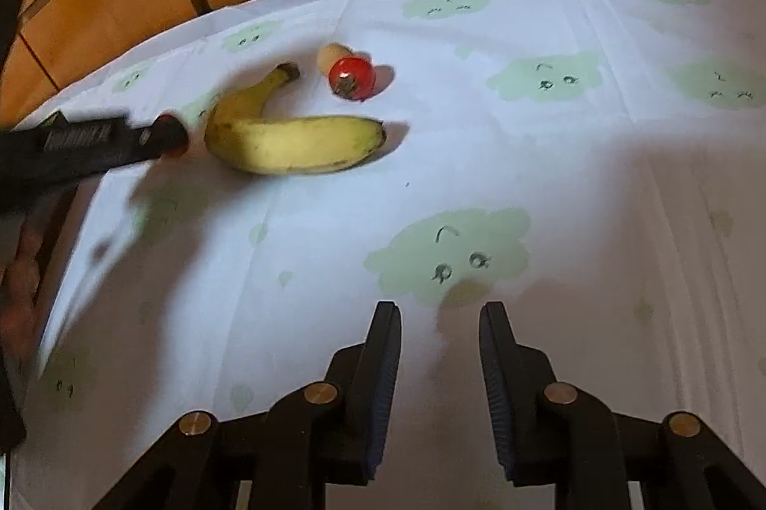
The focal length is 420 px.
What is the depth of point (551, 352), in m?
0.135
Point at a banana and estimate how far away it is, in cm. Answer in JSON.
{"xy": [314, 144], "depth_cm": 18.9}
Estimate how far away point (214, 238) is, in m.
0.195
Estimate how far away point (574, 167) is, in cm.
18.1
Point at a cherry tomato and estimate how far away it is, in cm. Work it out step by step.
Pixel: (352, 77)
Opposite edges: (327, 78), (375, 78)
Apparent span = 375 - 327 = 48 px
Physical span ≈ 2.8 cm
Distance = focal length · physical span / apparent span = 420 · 2.8 / 48 = 24.5 cm
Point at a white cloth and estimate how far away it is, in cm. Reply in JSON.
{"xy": [709, 196], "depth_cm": 15.8}
